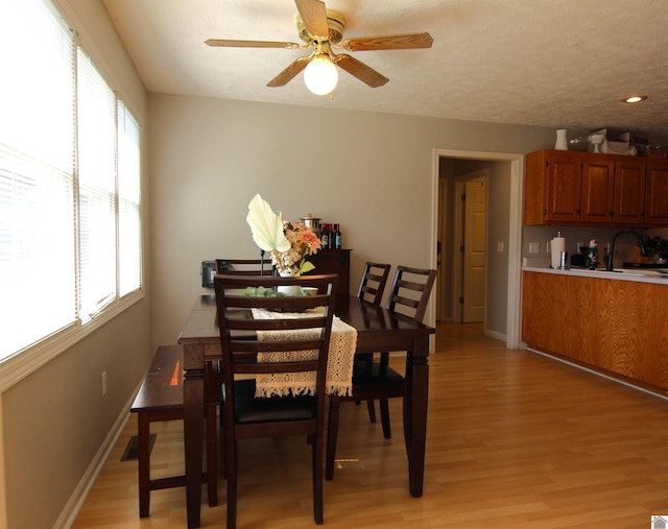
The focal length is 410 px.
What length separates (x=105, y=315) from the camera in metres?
2.28

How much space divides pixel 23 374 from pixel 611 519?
2.33 m

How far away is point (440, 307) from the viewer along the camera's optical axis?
611 cm

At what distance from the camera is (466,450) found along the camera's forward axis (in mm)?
2338

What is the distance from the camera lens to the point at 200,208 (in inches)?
150

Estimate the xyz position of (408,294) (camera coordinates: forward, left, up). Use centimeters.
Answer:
(432, -78, -32)

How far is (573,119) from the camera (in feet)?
13.9

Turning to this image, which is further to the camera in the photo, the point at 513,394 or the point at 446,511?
the point at 513,394

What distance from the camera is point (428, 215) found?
4340mm

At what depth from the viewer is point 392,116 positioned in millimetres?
4184

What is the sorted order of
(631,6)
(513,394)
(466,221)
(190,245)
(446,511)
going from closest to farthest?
(446,511) → (631,6) → (513,394) → (190,245) → (466,221)

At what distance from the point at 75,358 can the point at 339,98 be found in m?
2.95

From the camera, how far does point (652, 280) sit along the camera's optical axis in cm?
317

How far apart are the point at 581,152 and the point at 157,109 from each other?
421 cm

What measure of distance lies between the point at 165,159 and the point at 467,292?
4.34 meters

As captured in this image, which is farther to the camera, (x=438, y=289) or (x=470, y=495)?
(x=438, y=289)

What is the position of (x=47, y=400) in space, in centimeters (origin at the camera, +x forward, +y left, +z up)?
(152, 106, -50)

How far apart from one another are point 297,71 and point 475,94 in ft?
6.12

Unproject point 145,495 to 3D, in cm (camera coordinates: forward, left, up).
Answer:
(173, 79, -97)

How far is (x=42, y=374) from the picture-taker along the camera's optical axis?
147 centimetres

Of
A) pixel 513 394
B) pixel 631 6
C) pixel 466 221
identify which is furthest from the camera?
pixel 466 221

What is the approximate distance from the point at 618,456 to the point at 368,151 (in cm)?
313
